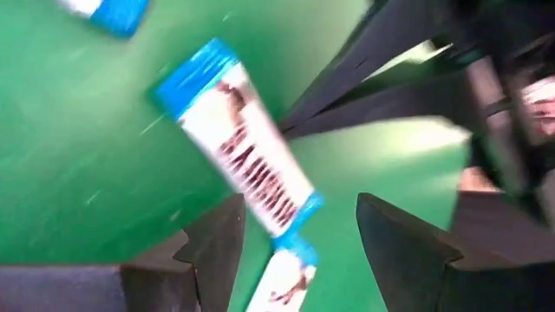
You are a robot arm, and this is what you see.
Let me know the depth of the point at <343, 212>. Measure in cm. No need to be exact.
approximately 18 cm
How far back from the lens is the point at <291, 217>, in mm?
approximately 135 mm
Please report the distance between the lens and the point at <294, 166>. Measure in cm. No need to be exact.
approximately 13 cm
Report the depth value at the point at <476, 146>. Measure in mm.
approximately 116 mm
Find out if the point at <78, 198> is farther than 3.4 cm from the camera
yes
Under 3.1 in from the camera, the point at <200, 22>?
no
